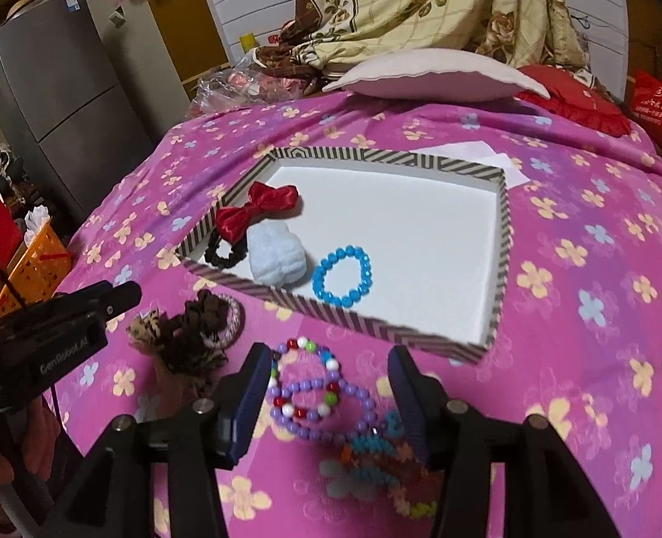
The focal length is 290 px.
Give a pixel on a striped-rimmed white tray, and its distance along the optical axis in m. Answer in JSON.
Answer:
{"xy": [504, 219], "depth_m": 0.240}

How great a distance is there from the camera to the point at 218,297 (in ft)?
0.855

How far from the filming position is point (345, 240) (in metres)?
0.299

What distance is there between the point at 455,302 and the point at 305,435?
16.0cm

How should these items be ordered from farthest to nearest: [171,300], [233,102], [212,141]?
[233,102]
[212,141]
[171,300]

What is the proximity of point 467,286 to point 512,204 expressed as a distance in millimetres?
144

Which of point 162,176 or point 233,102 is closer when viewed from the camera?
point 162,176

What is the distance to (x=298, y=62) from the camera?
746 millimetres

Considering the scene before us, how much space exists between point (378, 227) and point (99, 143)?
142.0 cm

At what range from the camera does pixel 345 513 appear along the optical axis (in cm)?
14.1

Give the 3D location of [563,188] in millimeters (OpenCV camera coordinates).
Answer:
(323, -115, 290)

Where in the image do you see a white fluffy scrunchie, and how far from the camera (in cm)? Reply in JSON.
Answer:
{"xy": [276, 257], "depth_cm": 24.4}

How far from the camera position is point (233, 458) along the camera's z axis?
6.3 cm

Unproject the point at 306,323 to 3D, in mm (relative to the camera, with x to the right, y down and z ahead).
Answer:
(-22, 47, 248)

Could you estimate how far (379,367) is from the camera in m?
0.209

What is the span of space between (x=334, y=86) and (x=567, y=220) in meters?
0.431

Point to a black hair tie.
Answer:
(236,256)

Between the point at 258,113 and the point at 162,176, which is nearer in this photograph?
the point at 162,176

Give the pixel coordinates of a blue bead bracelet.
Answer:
(342, 275)

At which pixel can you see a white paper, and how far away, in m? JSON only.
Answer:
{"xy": [476, 156], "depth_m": 0.357}

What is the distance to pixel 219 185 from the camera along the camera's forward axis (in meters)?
0.448

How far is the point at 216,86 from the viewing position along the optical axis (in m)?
0.767
